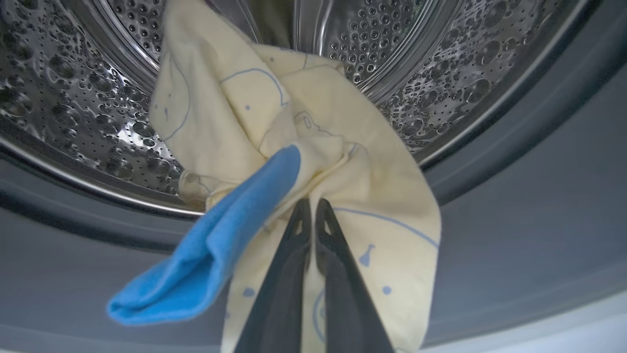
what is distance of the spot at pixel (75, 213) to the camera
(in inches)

5.4

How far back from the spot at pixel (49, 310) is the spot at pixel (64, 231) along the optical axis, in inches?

1.0

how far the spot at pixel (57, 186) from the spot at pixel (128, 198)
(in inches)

1.5

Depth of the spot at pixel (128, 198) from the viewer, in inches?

6.4

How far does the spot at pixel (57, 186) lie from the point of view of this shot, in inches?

5.5

